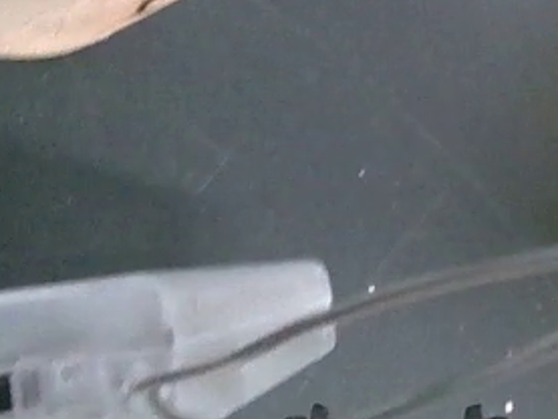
Q1. Can you tell me whether point (200, 218) or point (375, 206) is closer to the camera? Use a full sentence.
A1. Between point (200, 218) and point (375, 206), the lens is nearest to point (200, 218).

Q2. Point (436, 345) — depth? Use a full sentence.
A2. Point (436, 345) sits 23.0 centimetres from the camera.

Q3. Work out whether point (405, 345) or point (524, 115) is the more distant one. Use a full sentence.
A3. Comparing how far point (405, 345) and point (524, 115) are from the camera, the farther is point (524, 115).

Q4. Please compute the straight-line distance between point (27, 236) and point (436, 345). Use a full sentence.
A4. Taking depth into account, point (27, 236) and point (436, 345) are 12.9 centimetres apart.

Q5. Can you tell how far point (480, 91) is from the camera? Use a full sentence.
A5. The estimated depth of point (480, 91) from the camera is 28.5 centimetres.

Q6. How distant is point (200, 218) from point (375, 206)? Use a full sentence.
A6. A string stretched from point (375, 206) to point (200, 218) would measure 6.5 centimetres.

